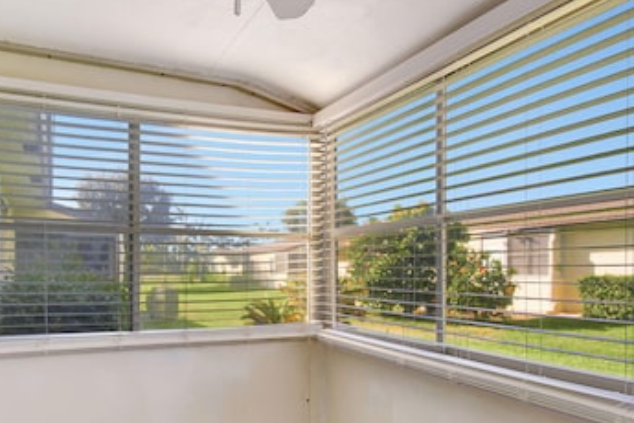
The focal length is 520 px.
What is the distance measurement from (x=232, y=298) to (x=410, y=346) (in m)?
0.95

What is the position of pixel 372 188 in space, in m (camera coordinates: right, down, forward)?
(0.24, -0.10, 2.50)

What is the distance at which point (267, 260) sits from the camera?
9.05ft

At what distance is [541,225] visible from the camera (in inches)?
67.0

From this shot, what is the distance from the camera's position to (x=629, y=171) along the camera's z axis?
149 centimetres

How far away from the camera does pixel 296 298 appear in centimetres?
284

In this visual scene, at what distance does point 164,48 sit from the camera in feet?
7.70

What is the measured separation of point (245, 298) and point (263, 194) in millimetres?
565

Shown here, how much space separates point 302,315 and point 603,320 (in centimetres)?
161

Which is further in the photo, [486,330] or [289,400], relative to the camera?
[289,400]

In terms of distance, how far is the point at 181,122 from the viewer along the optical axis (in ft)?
8.43

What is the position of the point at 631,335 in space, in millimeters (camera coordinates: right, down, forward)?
(808, 332, 1453)

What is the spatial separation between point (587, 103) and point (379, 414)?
4.83 ft

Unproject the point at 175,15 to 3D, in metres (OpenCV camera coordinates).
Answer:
(-0.56, -0.76, 2.06)

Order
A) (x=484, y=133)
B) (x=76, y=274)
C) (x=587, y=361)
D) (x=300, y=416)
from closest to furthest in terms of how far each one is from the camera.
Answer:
(x=587, y=361), (x=484, y=133), (x=76, y=274), (x=300, y=416)

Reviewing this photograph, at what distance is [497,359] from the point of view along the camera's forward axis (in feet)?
5.90

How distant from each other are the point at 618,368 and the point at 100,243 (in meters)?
2.03

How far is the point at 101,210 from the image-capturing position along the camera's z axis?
236 cm

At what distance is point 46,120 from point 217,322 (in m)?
1.25

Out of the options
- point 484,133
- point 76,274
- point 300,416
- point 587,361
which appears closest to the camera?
point 587,361

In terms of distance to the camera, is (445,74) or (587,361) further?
(445,74)

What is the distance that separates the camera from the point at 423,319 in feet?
6.89
